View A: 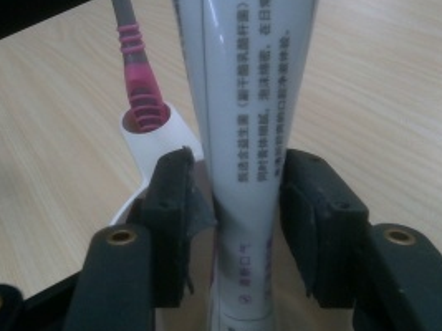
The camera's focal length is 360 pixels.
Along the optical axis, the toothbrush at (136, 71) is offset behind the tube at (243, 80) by 6.8 centimetres.
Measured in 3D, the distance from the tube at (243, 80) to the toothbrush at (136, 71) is 7.9 centimetres.
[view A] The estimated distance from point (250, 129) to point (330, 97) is 23.2 centimetres.
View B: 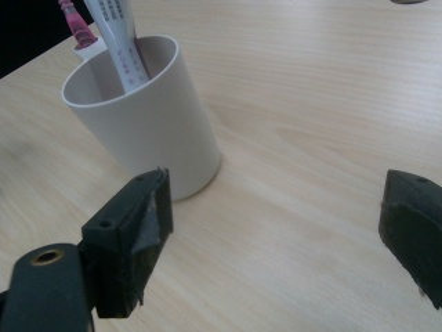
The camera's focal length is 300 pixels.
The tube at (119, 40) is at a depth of 17.9 centimetres.
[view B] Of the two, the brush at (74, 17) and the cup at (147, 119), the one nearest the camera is the cup.
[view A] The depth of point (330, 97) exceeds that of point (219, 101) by 21.5 centimetres.
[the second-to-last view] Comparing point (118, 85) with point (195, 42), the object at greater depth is point (118, 85).
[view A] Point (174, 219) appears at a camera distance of 7.1 centimetres.
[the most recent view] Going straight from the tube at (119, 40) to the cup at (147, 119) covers 4.9 centimetres.
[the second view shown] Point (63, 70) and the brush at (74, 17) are 29.2 centimetres apart.
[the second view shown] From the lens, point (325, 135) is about 23.1 centimetres away.
